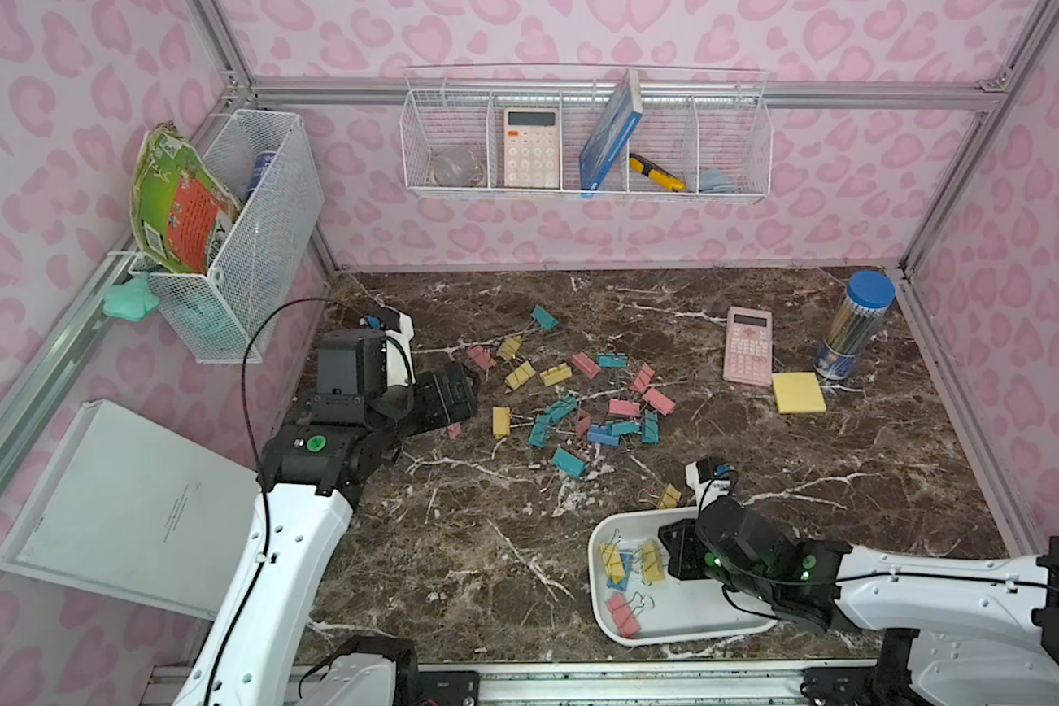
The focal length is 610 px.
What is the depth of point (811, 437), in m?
0.987
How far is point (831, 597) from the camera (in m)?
0.583
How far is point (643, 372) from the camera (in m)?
1.048
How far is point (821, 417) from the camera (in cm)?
100.9
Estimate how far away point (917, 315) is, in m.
1.176
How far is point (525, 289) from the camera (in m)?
1.202
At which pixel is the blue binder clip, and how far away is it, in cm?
(626, 559), 84.3 cm
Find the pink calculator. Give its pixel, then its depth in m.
(747, 347), 1.082 m
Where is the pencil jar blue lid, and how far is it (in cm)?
(869, 295), 91.3 cm
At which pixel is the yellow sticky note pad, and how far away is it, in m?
(795, 394), 1.035 m
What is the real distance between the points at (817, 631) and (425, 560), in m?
0.532
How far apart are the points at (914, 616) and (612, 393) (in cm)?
57.3
